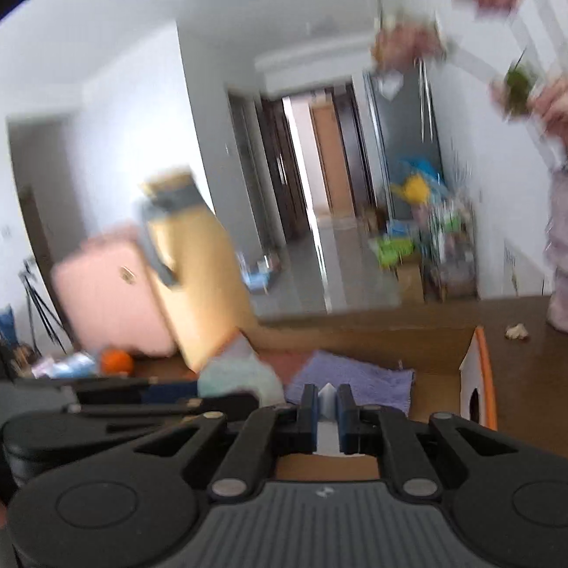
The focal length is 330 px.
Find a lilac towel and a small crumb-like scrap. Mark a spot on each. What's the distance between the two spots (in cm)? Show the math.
Lilac towel: at (375, 385), depth ≈ 35.2 cm
Small crumb-like scrap: at (518, 332), depth ≈ 42.4 cm
Offset across the image ≈ 23.7 cm
Depth offset = 42.4 − 35.2 = 7.2 cm
Straight-line distance = √(offset across the image² + depth offset²) = √(23.7² + 7.2²) = 24.8 cm
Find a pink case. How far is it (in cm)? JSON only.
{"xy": [108, 300], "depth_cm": 51.5}
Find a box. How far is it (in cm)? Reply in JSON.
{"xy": [450, 361], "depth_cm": 38.0}
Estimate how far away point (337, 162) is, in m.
4.492
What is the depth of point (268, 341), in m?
0.456
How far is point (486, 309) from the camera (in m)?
0.506
